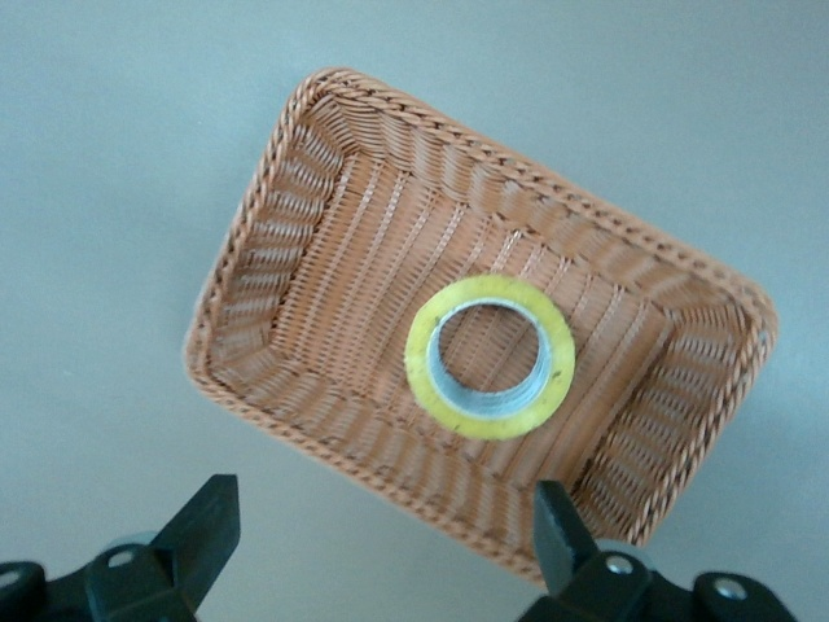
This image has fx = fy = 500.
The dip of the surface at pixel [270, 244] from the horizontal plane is 63 deg.
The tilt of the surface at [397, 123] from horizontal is 70 deg.
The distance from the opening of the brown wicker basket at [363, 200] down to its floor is 6.0 centimeters.
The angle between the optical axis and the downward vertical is 10 deg.
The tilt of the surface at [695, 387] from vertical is 20 deg.
